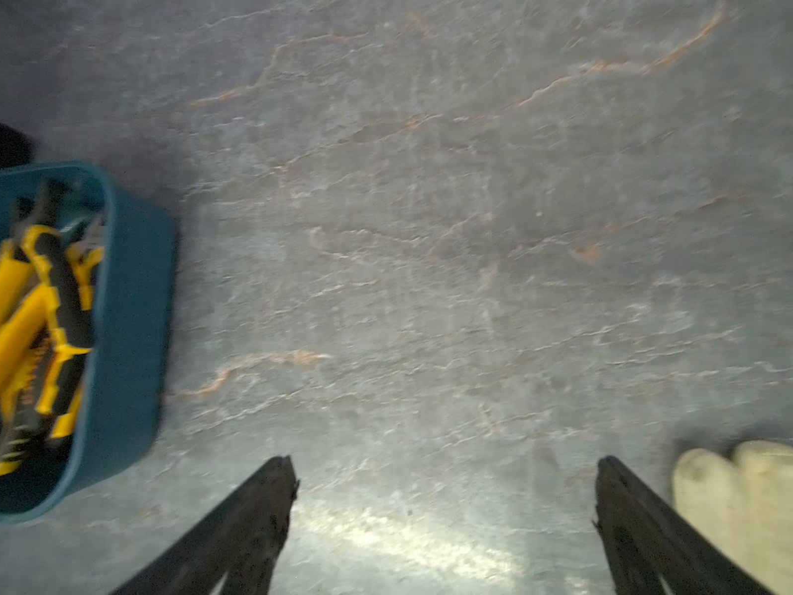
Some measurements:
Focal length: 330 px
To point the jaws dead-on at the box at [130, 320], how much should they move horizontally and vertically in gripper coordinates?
240 millimeters left; 47 millimeters down
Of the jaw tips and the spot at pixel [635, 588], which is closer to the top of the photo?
the jaw tips
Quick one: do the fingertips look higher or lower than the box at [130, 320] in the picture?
lower
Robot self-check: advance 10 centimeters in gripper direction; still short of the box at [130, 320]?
yes
